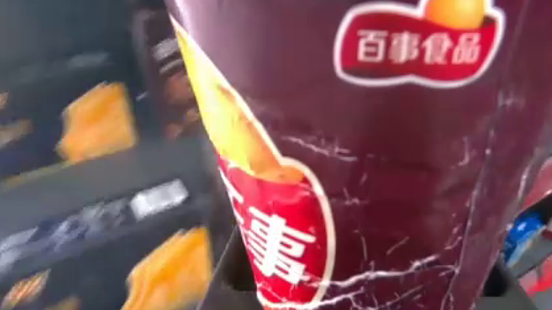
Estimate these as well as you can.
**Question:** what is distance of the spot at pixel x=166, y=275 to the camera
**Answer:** 12 in.

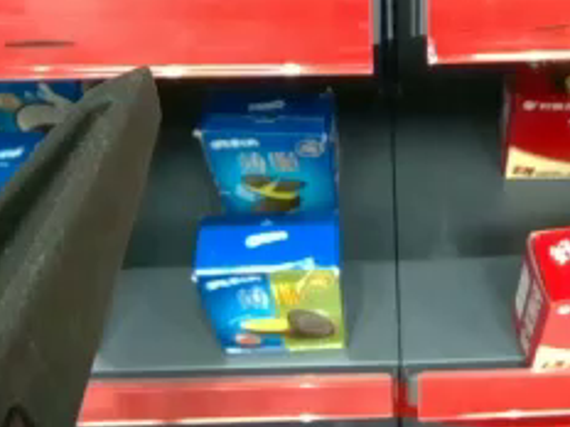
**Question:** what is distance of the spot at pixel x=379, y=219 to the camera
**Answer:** 26 in.

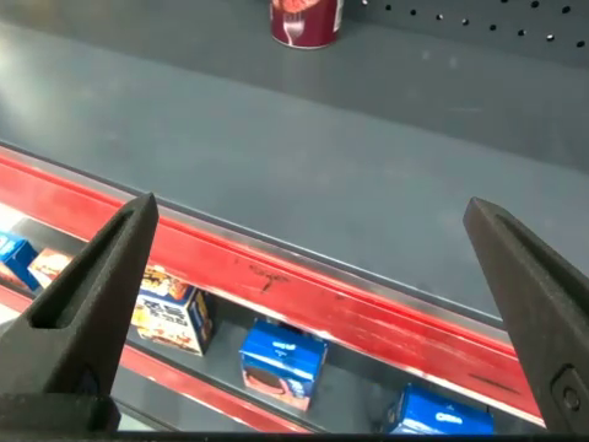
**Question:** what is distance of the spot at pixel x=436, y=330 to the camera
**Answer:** 9 in.

